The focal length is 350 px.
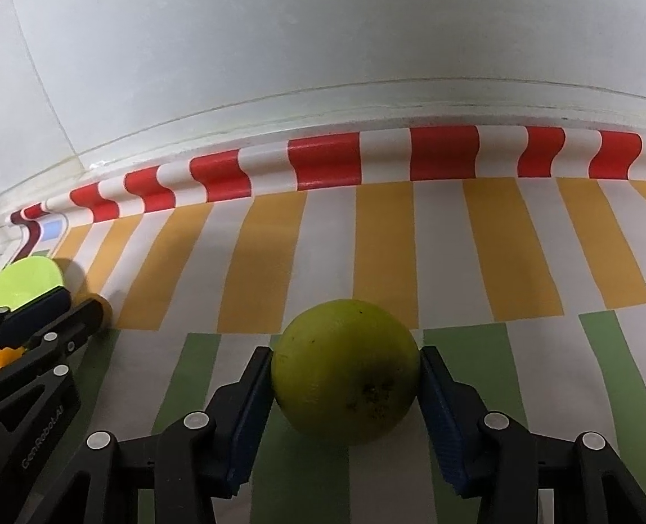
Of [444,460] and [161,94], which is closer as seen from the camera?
[444,460]

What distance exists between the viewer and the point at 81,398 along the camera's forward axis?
0.499 feet

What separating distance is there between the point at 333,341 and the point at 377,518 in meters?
0.071

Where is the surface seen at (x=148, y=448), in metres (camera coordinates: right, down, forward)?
(-0.044, 0.046, 0.069)

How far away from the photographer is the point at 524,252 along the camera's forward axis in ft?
0.538

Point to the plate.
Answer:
(26,277)

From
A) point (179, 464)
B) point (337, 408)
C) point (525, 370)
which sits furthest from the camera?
point (525, 370)

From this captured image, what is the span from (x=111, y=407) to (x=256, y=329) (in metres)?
0.093

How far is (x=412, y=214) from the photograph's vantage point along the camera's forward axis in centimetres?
19.9

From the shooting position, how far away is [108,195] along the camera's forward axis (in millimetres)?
247

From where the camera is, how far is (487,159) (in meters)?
0.198

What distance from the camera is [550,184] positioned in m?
0.194

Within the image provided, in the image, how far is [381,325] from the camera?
102 millimetres

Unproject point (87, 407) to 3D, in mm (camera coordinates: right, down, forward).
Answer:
(-133, 80, 148)

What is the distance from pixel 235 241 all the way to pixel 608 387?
21.9cm

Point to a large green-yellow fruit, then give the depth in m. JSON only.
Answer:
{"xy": [346, 392], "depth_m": 0.093}

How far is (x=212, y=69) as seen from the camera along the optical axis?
197 millimetres

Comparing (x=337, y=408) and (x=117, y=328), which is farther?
(x=117, y=328)

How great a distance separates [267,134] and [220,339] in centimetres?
13.3
